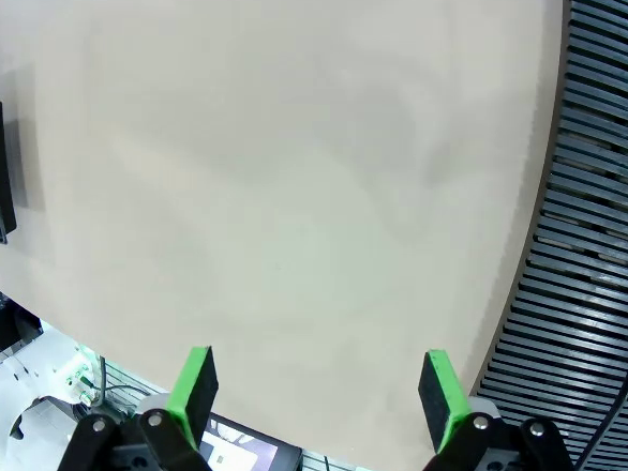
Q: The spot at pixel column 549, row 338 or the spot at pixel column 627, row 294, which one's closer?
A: the spot at pixel column 627, row 294
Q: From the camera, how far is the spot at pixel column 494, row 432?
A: 0.083 meters
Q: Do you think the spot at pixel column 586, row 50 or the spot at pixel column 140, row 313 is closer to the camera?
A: the spot at pixel column 586, row 50
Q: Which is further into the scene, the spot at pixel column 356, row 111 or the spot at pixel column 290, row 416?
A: the spot at pixel column 290, row 416
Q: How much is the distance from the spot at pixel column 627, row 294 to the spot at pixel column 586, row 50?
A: 0.147 meters
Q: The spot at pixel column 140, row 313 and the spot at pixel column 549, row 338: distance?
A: 0.383 meters
